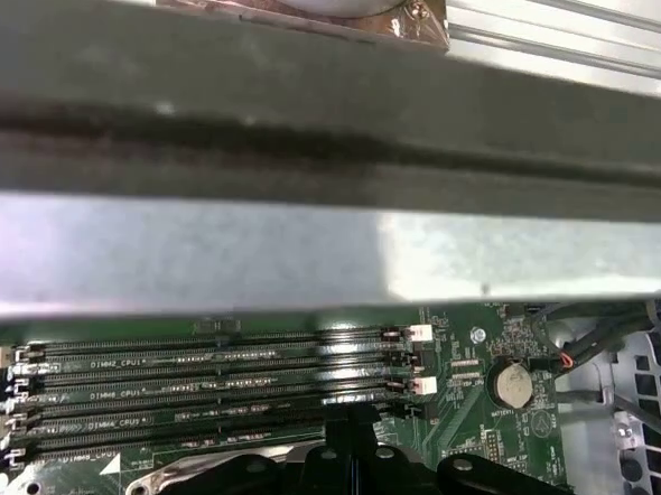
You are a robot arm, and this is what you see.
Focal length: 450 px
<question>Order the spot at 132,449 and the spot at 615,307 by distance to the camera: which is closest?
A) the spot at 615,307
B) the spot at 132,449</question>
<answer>B) the spot at 132,449</answer>
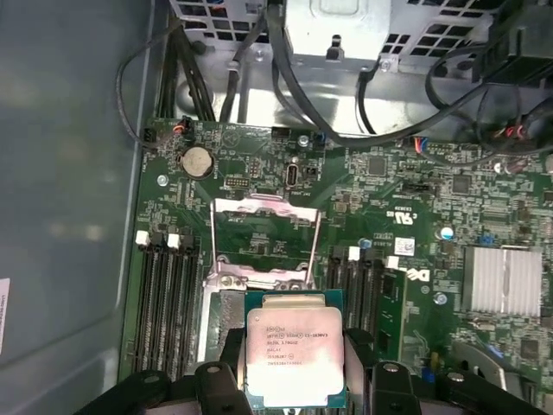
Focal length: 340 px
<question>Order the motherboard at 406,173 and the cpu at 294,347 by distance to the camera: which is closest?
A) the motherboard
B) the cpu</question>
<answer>B) the cpu</answer>
